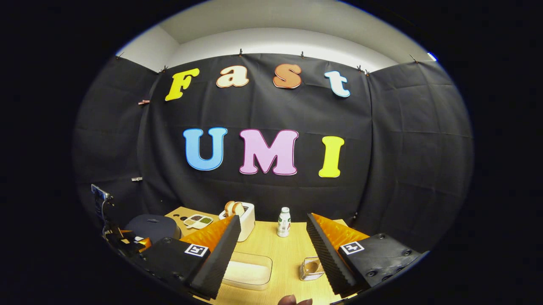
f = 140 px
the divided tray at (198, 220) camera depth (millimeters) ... 667
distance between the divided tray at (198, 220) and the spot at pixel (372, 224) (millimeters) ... 1261
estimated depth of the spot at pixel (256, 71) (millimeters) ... 826
